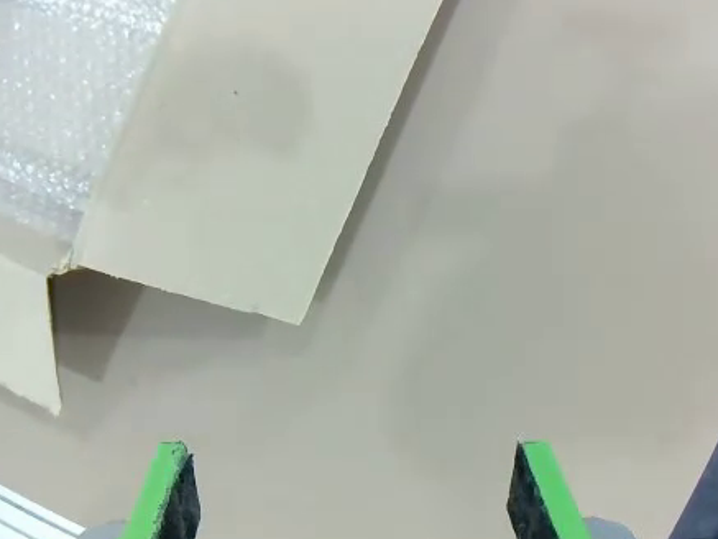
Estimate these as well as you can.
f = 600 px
camera depth of pixel (331, 76) (centimetres) = 29.6
camera depth of pixel (705, 280) (centimetres) = 35.8
camera depth of pixel (20, 211) (centimetres) = 31.7
